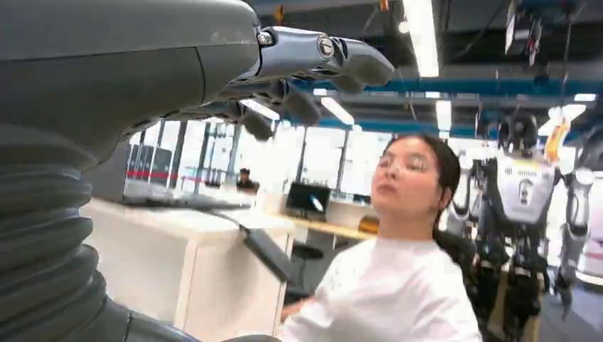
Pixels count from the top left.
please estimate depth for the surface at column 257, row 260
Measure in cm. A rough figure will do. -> ~43 cm.
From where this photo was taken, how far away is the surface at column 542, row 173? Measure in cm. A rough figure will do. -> ~152 cm.
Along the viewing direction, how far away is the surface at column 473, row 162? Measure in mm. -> ~1746 mm.
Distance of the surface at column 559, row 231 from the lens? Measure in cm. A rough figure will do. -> ~159 cm.
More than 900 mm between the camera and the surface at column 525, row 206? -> Yes.
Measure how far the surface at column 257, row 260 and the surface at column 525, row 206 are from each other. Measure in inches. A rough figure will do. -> ~64 in.
